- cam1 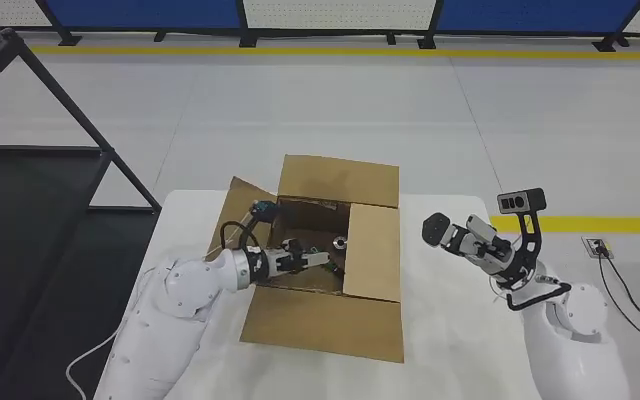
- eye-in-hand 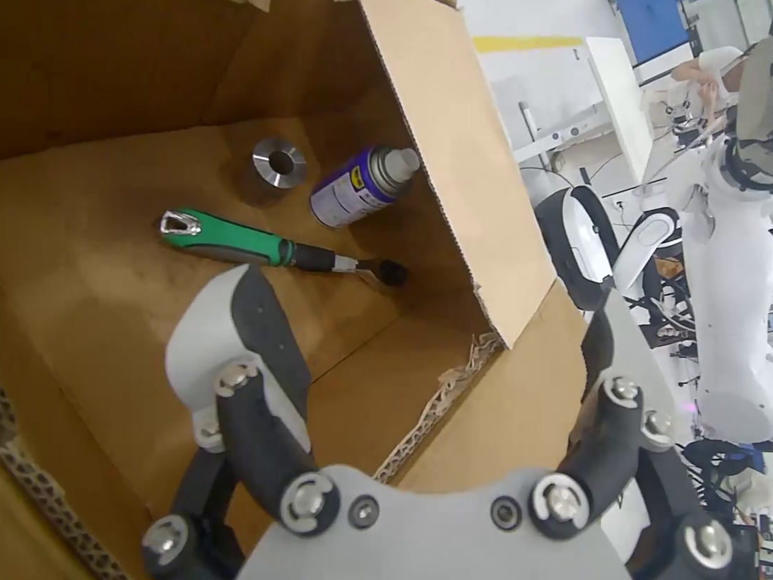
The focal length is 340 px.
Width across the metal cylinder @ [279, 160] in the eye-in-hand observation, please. 3.5 cm
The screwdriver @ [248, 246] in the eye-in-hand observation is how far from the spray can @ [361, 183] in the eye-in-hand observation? 9.4 cm
